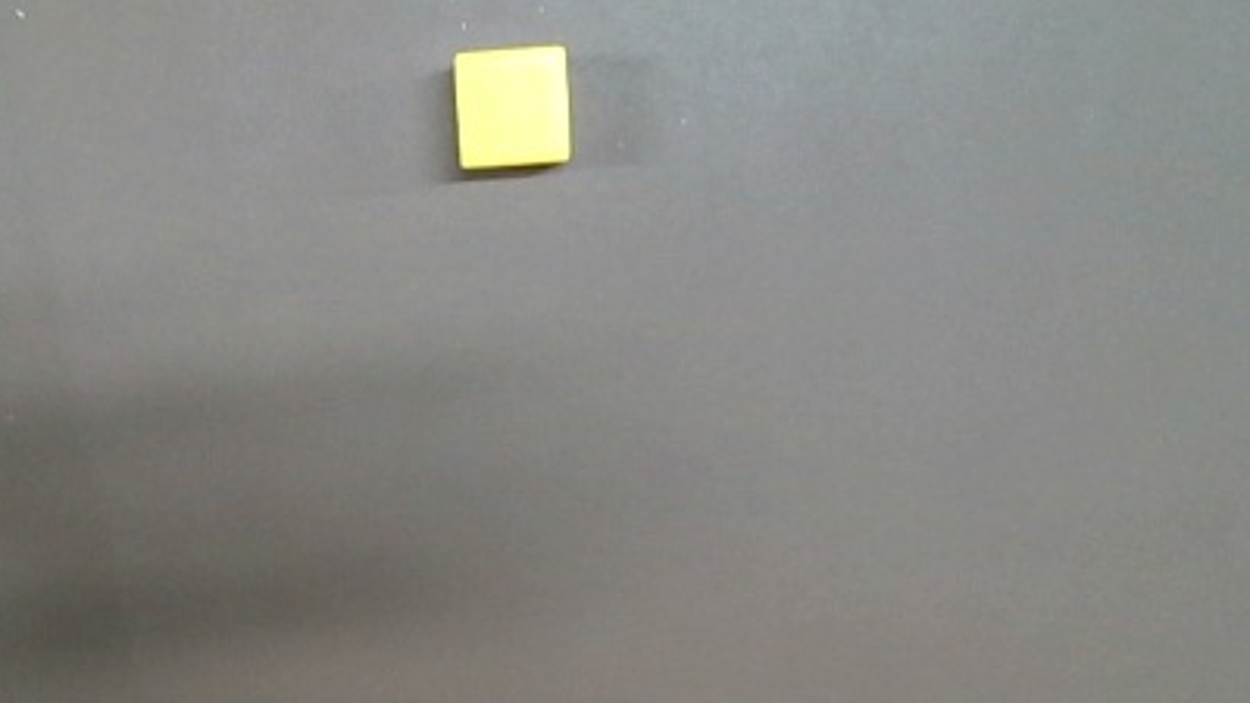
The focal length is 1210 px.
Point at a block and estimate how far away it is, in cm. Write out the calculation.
Location: (517, 110)
Endpoints: (509, 48), (515, 170)
Size in the image = √((515 − 509)² + (170 − 48)²) = 122 px
Actual size ≈ 5.4 cm
Distance from the camera = focal length × actual size / size in the image = 1210 × 5.4 / 122 = 53.6 cm
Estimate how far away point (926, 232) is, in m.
0.587
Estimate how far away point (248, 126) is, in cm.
58.7
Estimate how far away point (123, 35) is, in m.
0.577
